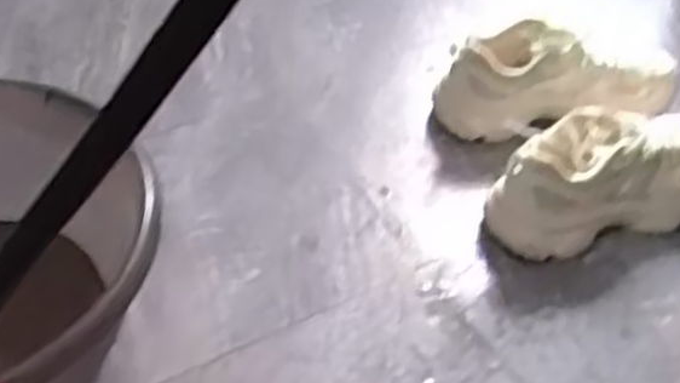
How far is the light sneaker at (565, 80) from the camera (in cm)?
106.1
